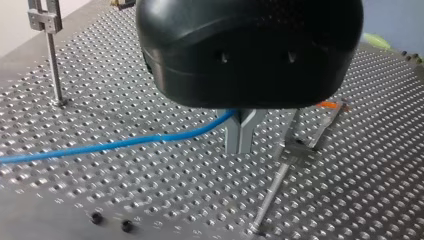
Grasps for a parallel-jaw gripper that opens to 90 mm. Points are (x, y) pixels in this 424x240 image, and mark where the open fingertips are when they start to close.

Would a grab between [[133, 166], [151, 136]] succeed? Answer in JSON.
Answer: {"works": true}

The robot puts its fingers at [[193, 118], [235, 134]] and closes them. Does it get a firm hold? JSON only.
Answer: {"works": false, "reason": "misses"}

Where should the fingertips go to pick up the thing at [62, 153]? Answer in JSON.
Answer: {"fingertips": [[136, 166], [153, 134]]}

